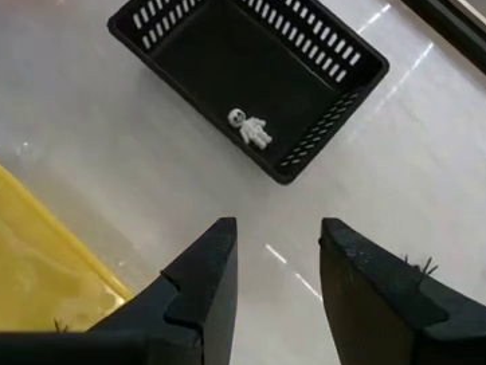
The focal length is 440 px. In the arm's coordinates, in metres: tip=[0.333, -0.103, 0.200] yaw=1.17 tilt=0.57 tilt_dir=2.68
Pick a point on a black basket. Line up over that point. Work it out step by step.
Black basket: at (249, 53)
Where the gripper would land: (249, 257)
Offset right in the picture ≈ 0.000 m
Offset up in the picture ≈ 0.154 m
Picture right, in the arm's axes = (cos(yaw), sin(yaw)) = (cos(1.17), sin(1.17)) = (0.390, 0.921)
Picture up, in the arm's axes = (-sin(yaw), cos(yaw)) = (-0.921, 0.390)
Move = offset right × picture right + offset up × picture up = 0.000 × (0.390, 0.921) + 0.154 × (-0.921, 0.390) = (-0.142, 0.060) m
Target = tip + move = (0.333, -0.103) + (-0.142, 0.060) = (0.191, -0.043) m
Distance to move = √((-0.142)² + 0.060²) = 0.154 m
Lined up before the move (within 0.02 m)? 0.154 ≥ 0.02, so no
